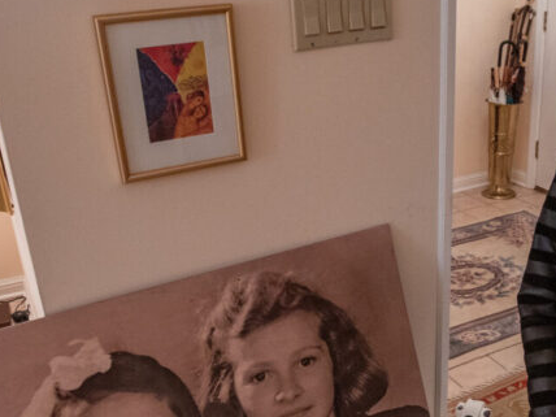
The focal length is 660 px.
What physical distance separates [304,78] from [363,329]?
495 millimetres

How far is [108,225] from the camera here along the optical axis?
1103mm

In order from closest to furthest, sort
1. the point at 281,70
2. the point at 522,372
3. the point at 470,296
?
the point at 281,70, the point at 522,372, the point at 470,296

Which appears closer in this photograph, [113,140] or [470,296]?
[113,140]

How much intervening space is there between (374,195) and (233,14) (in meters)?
0.47

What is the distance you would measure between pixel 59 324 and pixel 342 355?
0.53m

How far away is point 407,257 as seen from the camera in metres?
1.44

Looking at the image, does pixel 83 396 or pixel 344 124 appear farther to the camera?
pixel 344 124

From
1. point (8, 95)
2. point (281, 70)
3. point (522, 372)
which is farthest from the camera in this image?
point (522, 372)

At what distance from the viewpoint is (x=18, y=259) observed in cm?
317

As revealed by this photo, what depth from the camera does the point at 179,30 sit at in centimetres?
107

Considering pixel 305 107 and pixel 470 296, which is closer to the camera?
pixel 305 107

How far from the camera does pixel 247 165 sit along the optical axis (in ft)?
3.97

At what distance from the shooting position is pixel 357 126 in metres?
1.31

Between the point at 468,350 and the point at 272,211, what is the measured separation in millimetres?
1646

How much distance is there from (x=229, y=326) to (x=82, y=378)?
26 centimetres

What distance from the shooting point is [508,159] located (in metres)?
4.18

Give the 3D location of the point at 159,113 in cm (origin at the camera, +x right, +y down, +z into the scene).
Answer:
(-19, -15, 109)

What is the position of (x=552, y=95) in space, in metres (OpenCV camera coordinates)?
(1.65, -0.67, 3.97)

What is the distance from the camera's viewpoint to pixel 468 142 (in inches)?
169

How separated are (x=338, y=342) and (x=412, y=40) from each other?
61 centimetres

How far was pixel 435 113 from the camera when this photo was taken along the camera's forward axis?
1.38 metres

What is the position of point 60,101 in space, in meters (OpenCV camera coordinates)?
(-0.33, -0.16, 1.02)
